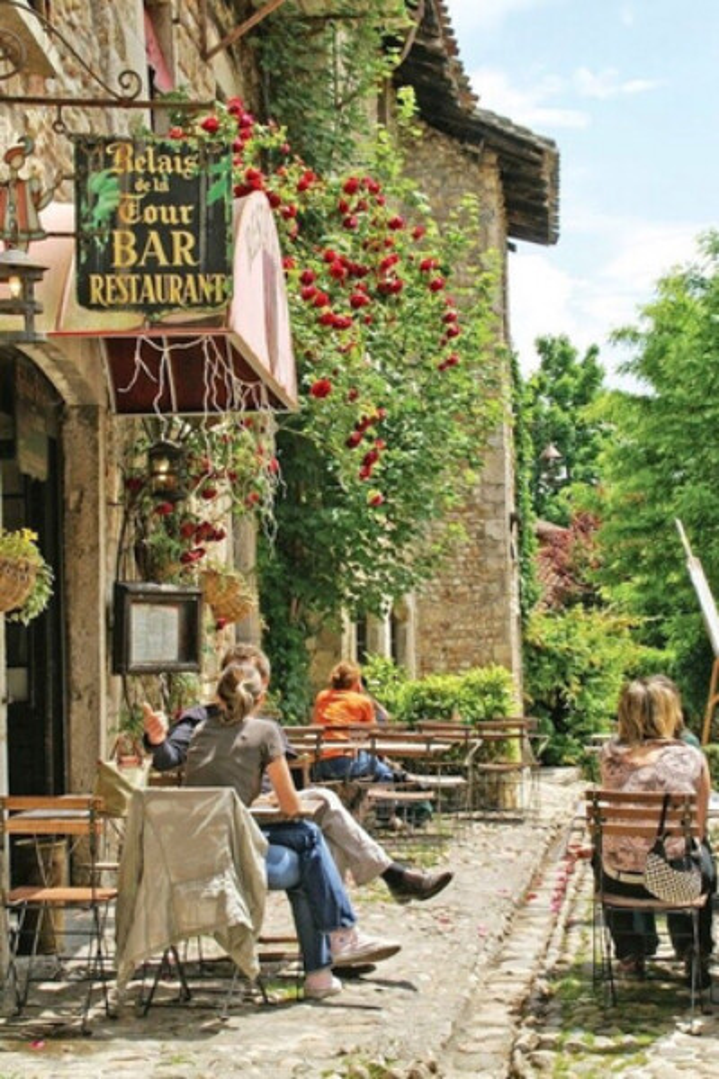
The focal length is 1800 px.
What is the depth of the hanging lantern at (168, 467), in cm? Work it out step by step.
Edge pixels: (165, 440), (165, 500)
Real size ≈ 36.1 cm
Apparent size = 500 - 440 = 60 px
Distance = focal length × real size / apparent size = 1800 × 36.1 / 60 = 1083.0 cm
